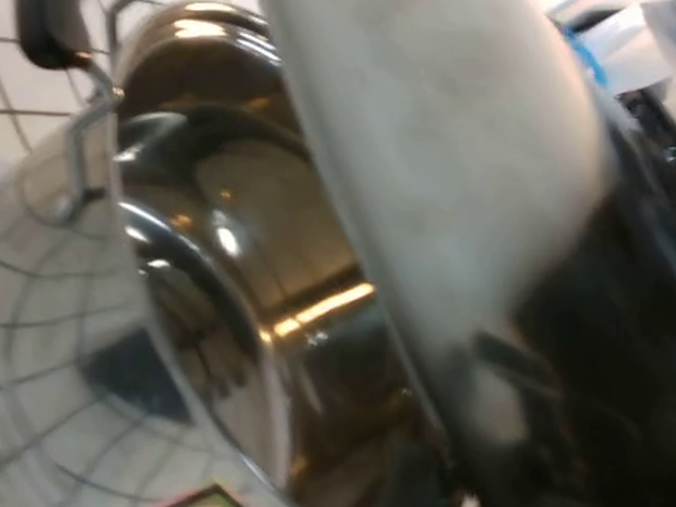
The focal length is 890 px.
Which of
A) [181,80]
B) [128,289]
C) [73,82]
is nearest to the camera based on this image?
[128,289]

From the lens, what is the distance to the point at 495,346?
12.5 centimetres

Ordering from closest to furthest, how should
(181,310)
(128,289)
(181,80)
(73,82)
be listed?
(128,289), (181,80), (181,310), (73,82)

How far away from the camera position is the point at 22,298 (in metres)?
0.303

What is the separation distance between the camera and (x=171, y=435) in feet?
0.895

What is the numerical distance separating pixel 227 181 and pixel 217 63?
77mm

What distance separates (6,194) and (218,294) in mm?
158

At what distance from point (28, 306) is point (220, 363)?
166mm

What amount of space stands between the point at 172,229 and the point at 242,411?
101 millimetres

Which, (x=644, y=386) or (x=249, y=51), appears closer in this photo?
(x=644, y=386)

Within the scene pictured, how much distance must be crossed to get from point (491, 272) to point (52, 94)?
0.416 metres

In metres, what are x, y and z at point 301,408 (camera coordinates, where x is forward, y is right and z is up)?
(0.468, -0.019, -0.082)

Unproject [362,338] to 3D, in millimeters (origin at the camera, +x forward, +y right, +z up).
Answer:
(468, 13, -45)

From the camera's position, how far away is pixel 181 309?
45.4 centimetres

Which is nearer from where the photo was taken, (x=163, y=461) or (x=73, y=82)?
(x=163, y=461)

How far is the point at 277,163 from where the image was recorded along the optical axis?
0.464 meters

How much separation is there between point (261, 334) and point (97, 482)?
18.4 centimetres

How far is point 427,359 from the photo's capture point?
12.8 cm

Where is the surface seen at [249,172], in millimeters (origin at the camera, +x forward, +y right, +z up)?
(466, -46, 42)

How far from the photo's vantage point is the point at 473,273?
5.01 inches

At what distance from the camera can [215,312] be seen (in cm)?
46.7

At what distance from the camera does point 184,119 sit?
0.434 metres
